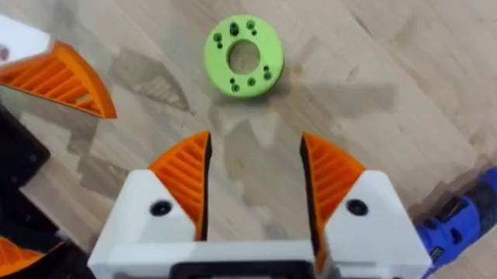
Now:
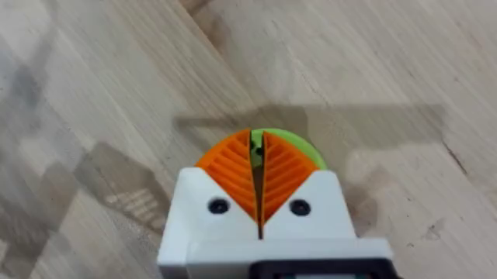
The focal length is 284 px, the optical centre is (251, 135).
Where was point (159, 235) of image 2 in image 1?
[174, 106]
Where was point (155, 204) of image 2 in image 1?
[168, 85]
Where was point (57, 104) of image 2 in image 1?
[88, 25]
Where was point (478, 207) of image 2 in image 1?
[379, 54]
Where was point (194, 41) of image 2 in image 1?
out of view
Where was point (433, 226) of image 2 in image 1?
[352, 72]
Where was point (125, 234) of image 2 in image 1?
[151, 110]
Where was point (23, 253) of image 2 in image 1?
[83, 135]
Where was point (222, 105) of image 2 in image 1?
[204, 9]
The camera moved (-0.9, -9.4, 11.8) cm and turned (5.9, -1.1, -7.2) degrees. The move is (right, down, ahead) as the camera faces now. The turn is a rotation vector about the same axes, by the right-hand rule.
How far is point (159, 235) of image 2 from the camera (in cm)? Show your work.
Same point in image 1: (174, 106)
Lens distortion: small
Without the rotation = (174, 106) rotated by (-5.9, 1.1, 7.2) degrees = (183, 126)
Disparity in y = 126 - 235 = -109 px
Pixels from centre = 126 - 135 = -9 px
Depth = (focal length * move down - pixels from centre * move ahead) / disparity = (284 * (-9.4) - (-9) * 11.8) / (-109) = (-2669.6 - (-106.2)) / (-109) = -2563.4 / (-109) = 23.5 cm
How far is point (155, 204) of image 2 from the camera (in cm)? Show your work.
Same point in image 1: (168, 85)
Lens distortion: small
Without the rotation = (168, 85) rotated by (-5.9, 1.1, 7.2) degrees = (180, 105)
Disparity in y = 105 - 204 = -99 px
Pixels from centre = 105 - 135 = -30 px
Depth = (focal length * move down - pixels from centre * move ahead) / disparity = (284 * (-9.4) - (-30) * 11.8) / (-99) = (-2669.6 - (-354)) / (-99) = -2315.6 / (-99) = 23.4 cm
